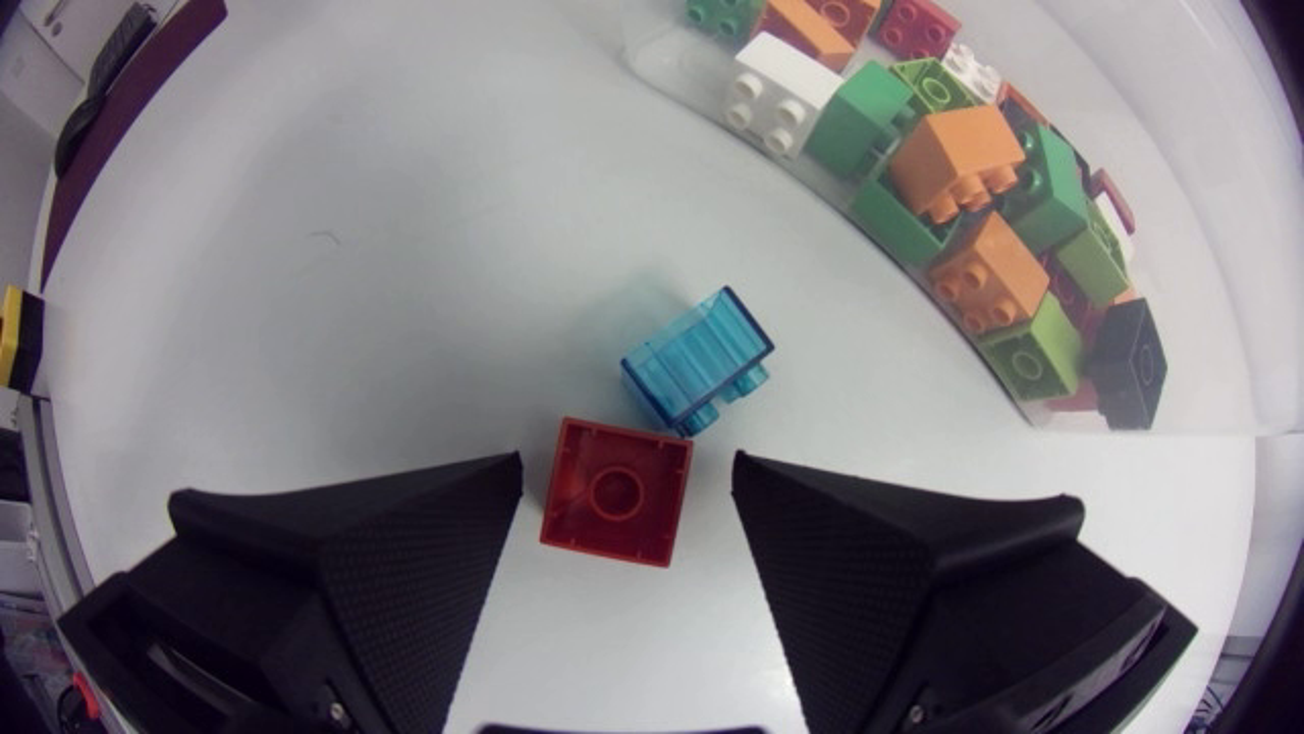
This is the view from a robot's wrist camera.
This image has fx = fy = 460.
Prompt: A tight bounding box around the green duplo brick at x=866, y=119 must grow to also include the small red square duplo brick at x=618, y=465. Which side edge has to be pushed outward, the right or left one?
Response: left

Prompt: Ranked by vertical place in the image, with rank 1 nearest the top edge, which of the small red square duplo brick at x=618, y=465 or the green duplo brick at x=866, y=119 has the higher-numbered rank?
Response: the small red square duplo brick

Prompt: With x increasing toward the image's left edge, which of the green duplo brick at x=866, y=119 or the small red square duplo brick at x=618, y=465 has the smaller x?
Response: the green duplo brick

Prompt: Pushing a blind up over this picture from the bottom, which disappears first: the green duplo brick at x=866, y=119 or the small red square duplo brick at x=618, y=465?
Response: the small red square duplo brick

